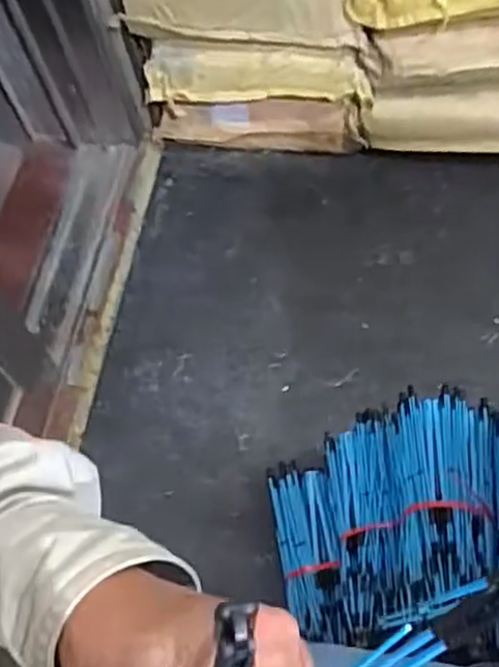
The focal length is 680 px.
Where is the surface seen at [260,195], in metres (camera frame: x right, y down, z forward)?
(0.034, -0.264, 1.462)

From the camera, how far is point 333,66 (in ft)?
4.417

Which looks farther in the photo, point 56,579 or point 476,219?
point 476,219

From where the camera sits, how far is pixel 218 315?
132.6 centimetres

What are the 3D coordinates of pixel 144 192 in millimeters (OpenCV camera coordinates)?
(-201, -273, 1539)

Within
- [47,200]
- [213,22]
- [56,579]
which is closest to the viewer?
[56,579]

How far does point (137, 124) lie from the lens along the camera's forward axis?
1535 mm

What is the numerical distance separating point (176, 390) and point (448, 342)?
487 mm

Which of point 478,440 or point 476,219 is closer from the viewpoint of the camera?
point 478,440

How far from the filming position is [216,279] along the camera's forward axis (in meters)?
1.379

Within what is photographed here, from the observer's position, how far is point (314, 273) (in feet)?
4.408

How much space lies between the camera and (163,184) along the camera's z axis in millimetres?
1532

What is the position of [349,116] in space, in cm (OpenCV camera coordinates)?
(20.5, -40.7, 140.4)

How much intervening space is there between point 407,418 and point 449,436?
59 millimetres

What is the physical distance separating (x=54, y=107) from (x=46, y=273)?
364mm

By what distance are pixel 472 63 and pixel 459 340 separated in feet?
1.668

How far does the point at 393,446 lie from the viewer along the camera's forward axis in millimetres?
847

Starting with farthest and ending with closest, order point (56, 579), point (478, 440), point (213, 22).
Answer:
point (213, 22), point (478, 440), point (56, 579)

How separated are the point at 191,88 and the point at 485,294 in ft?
2.209

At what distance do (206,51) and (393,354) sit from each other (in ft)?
2.097

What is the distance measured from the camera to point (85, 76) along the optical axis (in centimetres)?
147.4

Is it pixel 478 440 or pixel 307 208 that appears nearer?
pixel 478 440

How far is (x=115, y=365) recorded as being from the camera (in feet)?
4.264
